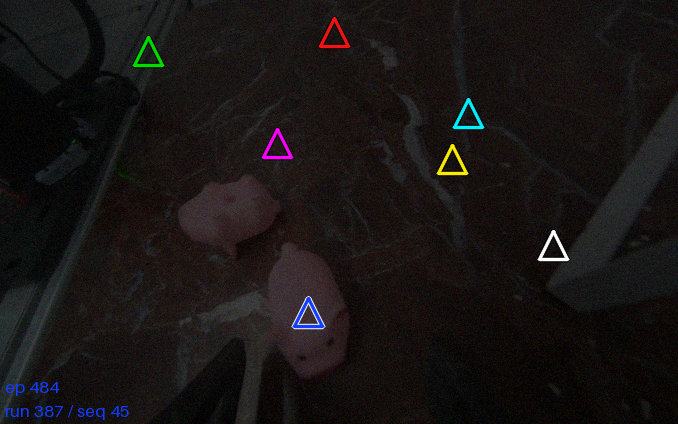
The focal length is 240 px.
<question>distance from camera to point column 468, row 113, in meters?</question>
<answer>About 0.16 metres</answer>
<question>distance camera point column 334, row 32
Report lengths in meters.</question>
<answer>About 0.23 metres</answer>
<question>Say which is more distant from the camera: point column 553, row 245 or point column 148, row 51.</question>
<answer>Point column 148, row 51</answer>
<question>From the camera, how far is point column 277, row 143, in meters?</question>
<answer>About 0.17 metres</answer>
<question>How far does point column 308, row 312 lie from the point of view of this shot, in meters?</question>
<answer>About 0.09 metres</answer>
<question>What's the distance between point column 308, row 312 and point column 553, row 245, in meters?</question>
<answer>About 0.11 metres</answer>
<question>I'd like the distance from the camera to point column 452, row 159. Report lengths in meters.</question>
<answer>About 0.14 metres</answer>
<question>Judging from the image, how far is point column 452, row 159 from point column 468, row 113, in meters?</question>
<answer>About 0.04 metres</answer>
